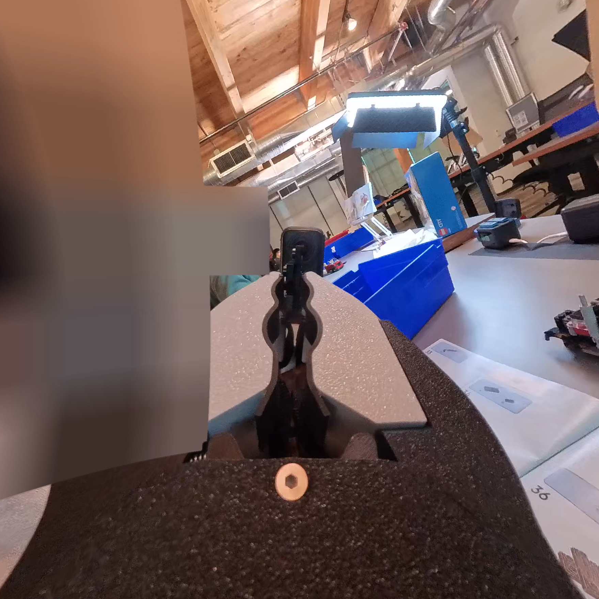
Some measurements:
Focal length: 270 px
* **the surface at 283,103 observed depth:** 470 cm.
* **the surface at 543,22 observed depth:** 377 cm.
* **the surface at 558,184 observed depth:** 202 cm.
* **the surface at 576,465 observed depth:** 18 cm.
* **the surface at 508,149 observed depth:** 203 cm.
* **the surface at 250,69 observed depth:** 373 cm.
